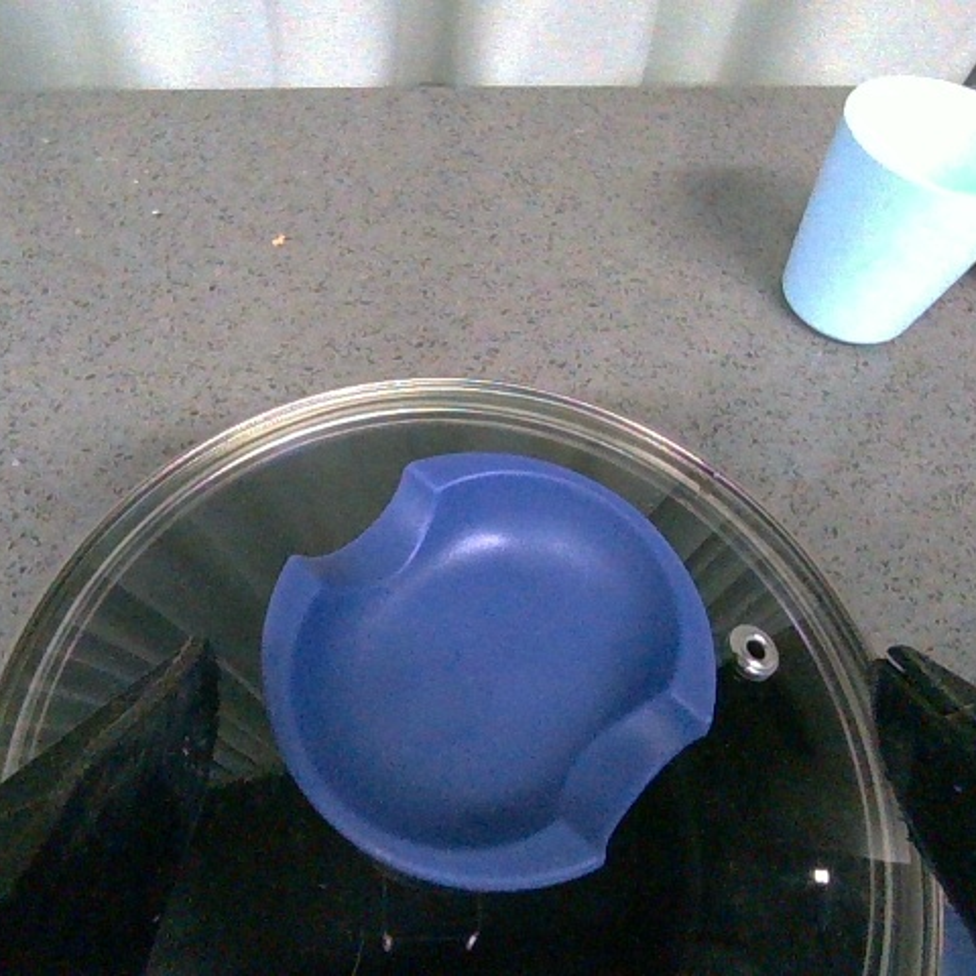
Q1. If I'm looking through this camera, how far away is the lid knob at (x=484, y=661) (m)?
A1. 0.107

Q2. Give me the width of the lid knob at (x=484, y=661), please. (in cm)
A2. 5.0

